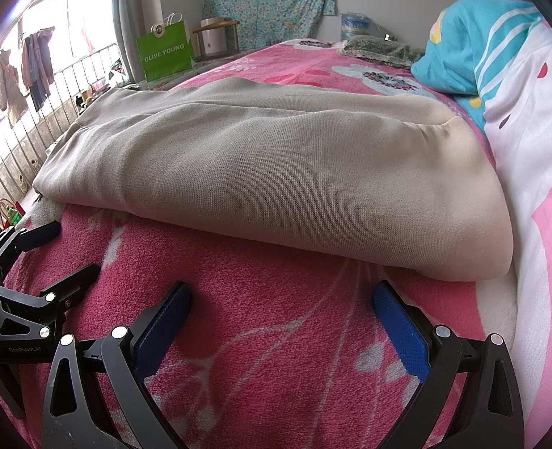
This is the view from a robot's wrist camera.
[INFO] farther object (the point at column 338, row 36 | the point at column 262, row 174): the point at column 338, row 36
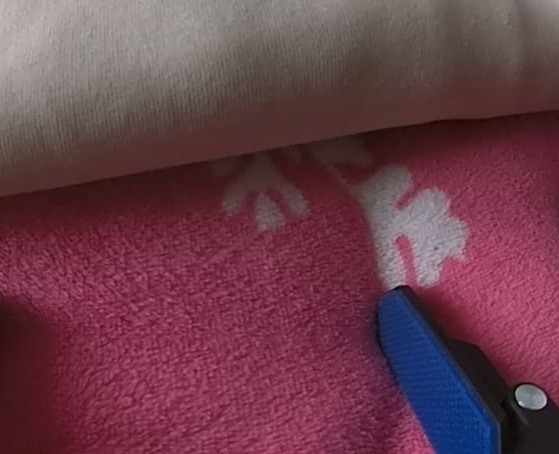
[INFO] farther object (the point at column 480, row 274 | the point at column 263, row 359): the point at column 480, row 274
